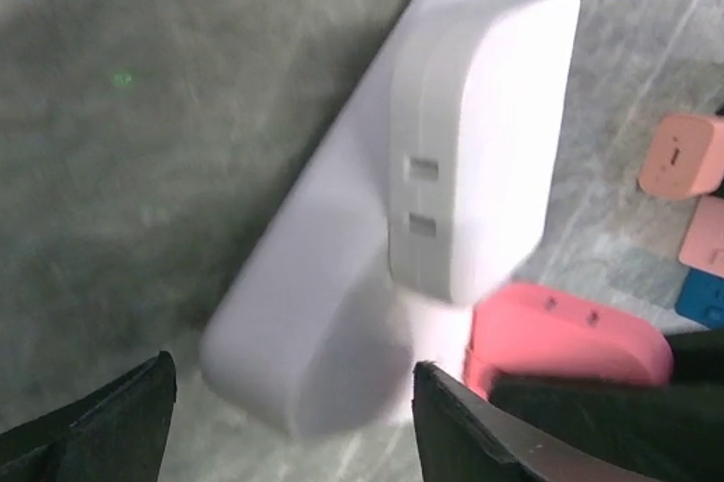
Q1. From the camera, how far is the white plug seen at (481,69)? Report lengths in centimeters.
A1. 9.9 cm

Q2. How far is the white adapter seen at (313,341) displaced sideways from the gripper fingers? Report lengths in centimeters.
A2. Right 0.6 cm

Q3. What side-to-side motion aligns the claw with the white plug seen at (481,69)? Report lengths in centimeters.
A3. Right 3.6 cm

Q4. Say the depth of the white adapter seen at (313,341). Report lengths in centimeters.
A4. 11.8 cm

